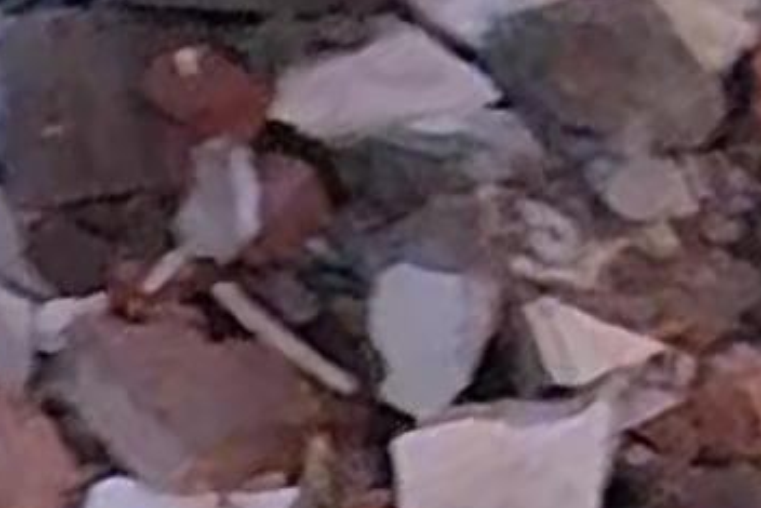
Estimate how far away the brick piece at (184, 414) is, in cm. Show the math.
Opposite edges: (50, 372), (304, 441)
True size ≈ 12.0 cm
Size in the image = sqrt((304 - 50)^2 + (441 - 372)^2) = 263 px
Focal length ≈ 1700 px
Depth = focal length * true size / size in the image = 1700 * 12.0 / 263 = 77.6 cm
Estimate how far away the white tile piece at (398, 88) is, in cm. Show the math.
Opposite edges: (267, 114), (478, 67)
True size ≈ 10.7 cm
Size in the image = sqrt((478 - 267)^2 + (114 - 67)^2) = 216 px
Depth = focal length * true size / size in the image = 1700 * 10.7 / 216 = 84.2 cm
